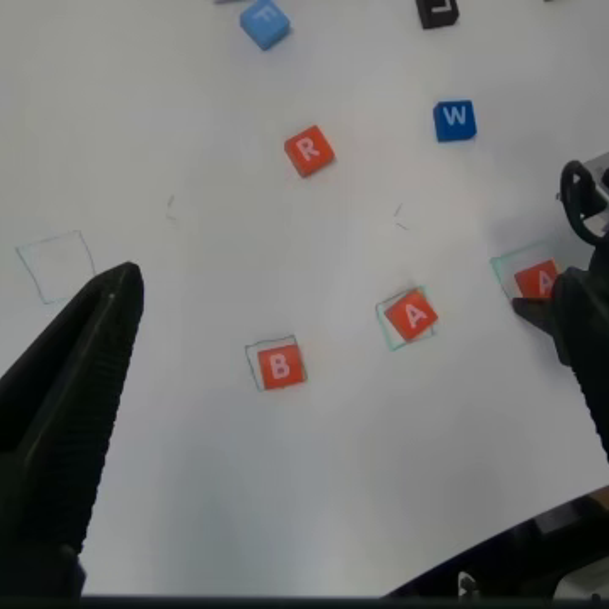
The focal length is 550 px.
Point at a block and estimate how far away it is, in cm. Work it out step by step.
Position in the image: (308, 151)
Endpoints: (298, 133), (319, 168)
Apparent size = sqrt((319 - 298)^2 + (168 - 133)^2) = 41 px
Physical size: about 3.3 cm
Distance from the camera = focal length * physical size / apparent size = 550 * 3.3 / 41 = 44.3 cm
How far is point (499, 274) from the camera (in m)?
0.461
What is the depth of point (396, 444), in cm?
43.4
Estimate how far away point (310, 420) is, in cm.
42.9
